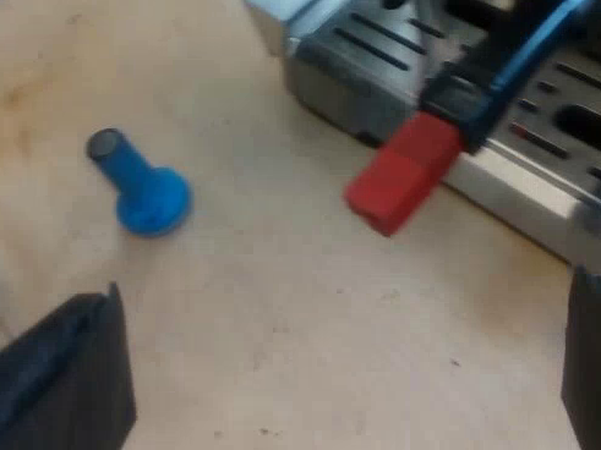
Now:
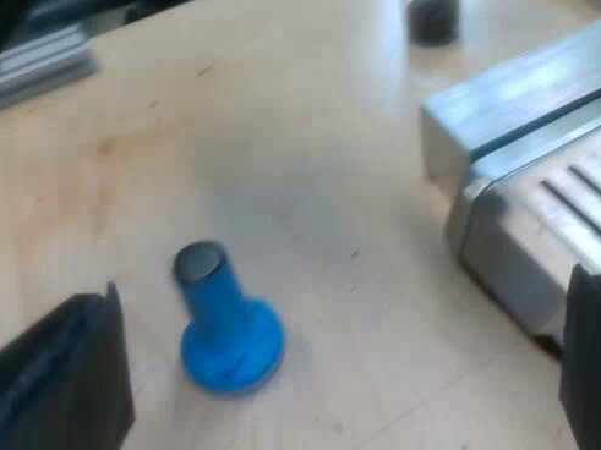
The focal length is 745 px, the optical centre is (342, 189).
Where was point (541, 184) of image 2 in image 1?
[335, 32]
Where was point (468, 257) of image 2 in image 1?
[302, 97]
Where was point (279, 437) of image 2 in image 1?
[201, 249]
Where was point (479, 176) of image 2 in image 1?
[293, 38]
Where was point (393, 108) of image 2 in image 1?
[231, 8]
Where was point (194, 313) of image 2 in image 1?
[117, 186]
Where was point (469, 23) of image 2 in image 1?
out of view
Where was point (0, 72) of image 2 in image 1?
out of view
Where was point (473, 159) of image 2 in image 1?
[286, 26]
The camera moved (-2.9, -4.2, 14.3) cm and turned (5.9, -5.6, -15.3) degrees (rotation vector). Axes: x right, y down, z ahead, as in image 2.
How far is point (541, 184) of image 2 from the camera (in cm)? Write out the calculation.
Same point in image 1: (335, 32)
Lens distortion: small
Corrected for the turn = (335, 32) rotated by (-5.9, 5.6, 15.3) degrees = (438, 122)
Disparity in x = 438 − 541 = -103 px
Pixels from centre = 438 − 342 = 96 px
Depth = (focal length × move right − pixels from centre × move ahead) ÷ disparity = (745 × (-2.9) − 96 × 14.3) ÷ (-103) = (-2160.5 − 1372.8) ÷ (-103) = -3533.3 ÷ (-103) = 34.3 cm
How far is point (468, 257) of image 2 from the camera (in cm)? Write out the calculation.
Same point in image 1: (302, 97)
Lens distortion: small
Corrected for the turn = (302, 97) rotated by (-5.9, 5.6, 15.3) degrees = (389, 176)
Disparity in y = 176 − 257 = -81 px
Pixels from centre = 176 − 189 = -13 px
Depth = (focal length × move down − pixels from centre × move ahead) ÷ disparity = (745 × (-4.2) − (-13) × 14.3) ÷ (-81) = (-3129 − (-185.9)) ÷ (-81) = -2943.1 ÷ (-81) = 36.3 cm
